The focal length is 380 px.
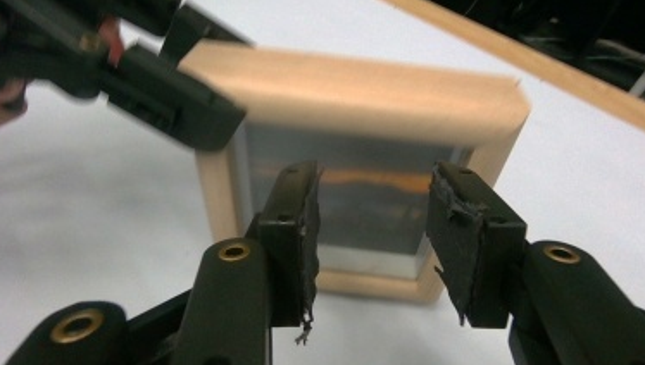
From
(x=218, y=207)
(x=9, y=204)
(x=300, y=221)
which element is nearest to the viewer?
(x=300, y=221)

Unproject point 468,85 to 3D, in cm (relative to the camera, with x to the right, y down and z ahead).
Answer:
(4.9, -3.3, 12.3)

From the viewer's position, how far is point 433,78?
126 millimetres

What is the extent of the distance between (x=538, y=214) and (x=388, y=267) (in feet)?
0.428

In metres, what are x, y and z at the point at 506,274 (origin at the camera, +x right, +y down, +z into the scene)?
(0.037, 0.019, 0.074)

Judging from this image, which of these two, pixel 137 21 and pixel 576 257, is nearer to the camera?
pixel 576 257

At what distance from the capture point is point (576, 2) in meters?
1.591

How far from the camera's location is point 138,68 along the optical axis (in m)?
0.111

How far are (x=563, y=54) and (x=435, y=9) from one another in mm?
1433

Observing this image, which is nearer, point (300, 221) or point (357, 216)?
point (300, 221)

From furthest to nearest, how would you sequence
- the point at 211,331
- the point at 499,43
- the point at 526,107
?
the point at 499,43 → the point at 526,107 → the point at 211,331

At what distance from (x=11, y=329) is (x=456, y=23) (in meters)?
0.521

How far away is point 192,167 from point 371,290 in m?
0.150

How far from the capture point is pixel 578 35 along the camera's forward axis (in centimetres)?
163.3

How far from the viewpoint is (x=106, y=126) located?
285mm

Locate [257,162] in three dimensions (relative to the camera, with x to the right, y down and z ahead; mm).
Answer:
(-25, -8, 149)

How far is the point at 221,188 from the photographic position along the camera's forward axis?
0.503 feet

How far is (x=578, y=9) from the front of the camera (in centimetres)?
159.7

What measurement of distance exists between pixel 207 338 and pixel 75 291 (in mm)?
188

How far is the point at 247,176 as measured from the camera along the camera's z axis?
0.505ft

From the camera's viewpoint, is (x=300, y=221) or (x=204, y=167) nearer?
(x=300, y=221)

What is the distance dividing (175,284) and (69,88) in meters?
0.122

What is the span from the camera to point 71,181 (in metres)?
0.248
